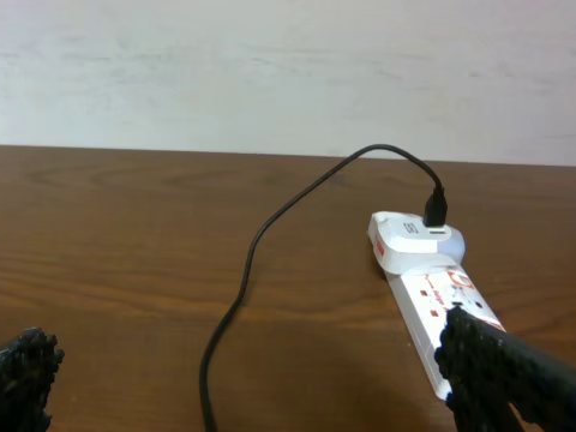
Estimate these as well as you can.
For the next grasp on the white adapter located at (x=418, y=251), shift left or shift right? Right
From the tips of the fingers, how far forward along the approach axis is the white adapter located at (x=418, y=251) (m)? Around 0.209m
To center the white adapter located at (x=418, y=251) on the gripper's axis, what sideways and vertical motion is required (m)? Right by 0.151m, down by 0.090m
